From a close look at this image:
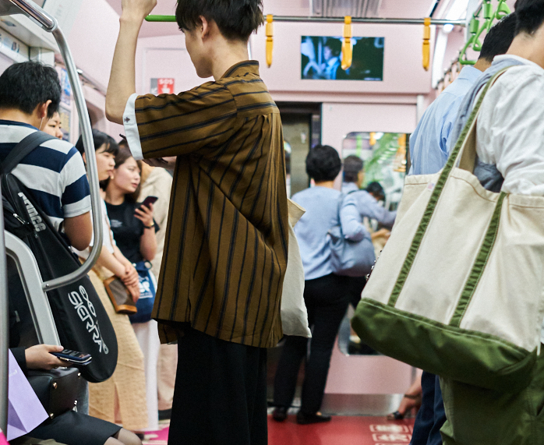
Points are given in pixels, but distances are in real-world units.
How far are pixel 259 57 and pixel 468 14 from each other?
9.76 ft

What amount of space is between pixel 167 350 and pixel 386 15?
11.2 ft

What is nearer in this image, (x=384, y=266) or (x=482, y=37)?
(x=384, y=266)

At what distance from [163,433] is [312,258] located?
57.0 inches

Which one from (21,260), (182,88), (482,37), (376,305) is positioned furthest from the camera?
(182,88)

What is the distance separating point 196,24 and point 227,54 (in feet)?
0.37

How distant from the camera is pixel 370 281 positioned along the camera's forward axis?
1492mm

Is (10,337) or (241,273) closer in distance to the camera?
(241,273)

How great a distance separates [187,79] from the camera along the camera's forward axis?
6.74 metres

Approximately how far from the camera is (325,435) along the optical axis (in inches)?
182

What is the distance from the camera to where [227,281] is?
2.01 m

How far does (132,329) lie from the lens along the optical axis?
4223mm

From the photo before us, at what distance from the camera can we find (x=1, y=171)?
240cm

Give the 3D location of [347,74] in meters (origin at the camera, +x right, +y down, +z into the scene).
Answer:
(0.65, -1.27, 7.06)

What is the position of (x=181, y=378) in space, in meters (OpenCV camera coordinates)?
(-0.24, 0.41, 2.05)

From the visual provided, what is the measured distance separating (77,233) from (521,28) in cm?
158

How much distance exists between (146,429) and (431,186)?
3173 mm

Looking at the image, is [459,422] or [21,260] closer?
[459,422]

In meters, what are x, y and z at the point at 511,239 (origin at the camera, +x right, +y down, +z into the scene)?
(0.41, 0.03, 1.40)

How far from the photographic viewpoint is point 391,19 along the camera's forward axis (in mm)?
4564

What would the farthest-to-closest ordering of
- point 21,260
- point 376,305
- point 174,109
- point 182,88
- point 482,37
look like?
point 182,88
point 482,37
point 21,260
point 174,109
point 376,305

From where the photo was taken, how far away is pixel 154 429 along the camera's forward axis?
436cm

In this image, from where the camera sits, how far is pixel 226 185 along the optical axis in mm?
2027
